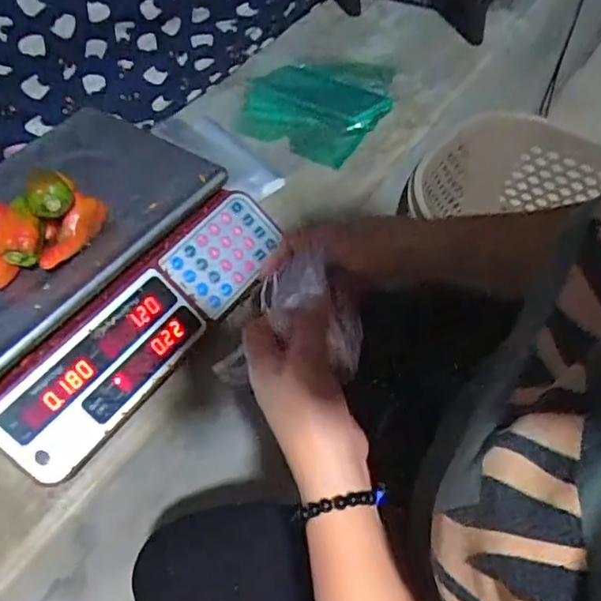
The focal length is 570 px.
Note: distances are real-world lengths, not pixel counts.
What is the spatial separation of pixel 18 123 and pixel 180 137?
206 mm

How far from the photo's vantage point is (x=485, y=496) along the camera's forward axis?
0.702ft

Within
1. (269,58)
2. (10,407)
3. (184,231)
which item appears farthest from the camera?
(269,58)

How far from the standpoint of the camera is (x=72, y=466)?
1.634 feet

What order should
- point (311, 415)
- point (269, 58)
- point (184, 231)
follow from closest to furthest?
1. point (311, 415)
2. point (184, 231)
3. point (269, 58)

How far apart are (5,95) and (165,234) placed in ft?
1.115

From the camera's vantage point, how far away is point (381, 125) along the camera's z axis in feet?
2.553

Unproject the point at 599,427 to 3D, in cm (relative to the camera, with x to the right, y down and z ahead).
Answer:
(10.2, 4.4, 19.6)

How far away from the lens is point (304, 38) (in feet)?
3.055

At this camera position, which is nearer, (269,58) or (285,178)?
(285,178)

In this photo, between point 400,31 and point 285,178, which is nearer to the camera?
point 285,178

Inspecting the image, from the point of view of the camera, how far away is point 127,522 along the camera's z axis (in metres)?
0.607

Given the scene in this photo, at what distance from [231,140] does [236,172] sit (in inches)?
3.57

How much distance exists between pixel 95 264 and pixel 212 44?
53.2 centimetres

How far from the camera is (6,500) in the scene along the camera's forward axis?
1.671 feet

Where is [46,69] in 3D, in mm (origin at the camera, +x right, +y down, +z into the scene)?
(-337, -308, 761)

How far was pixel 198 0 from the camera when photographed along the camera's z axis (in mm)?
879

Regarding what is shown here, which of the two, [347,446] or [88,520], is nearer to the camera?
[347,446]

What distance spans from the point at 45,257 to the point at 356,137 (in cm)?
43.8

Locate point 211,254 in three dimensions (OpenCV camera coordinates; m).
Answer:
(-0.093, -0.048, 0.595)

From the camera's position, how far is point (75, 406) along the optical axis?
0.509 meters

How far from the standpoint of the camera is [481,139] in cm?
87.7

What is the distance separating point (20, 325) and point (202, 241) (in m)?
0.189
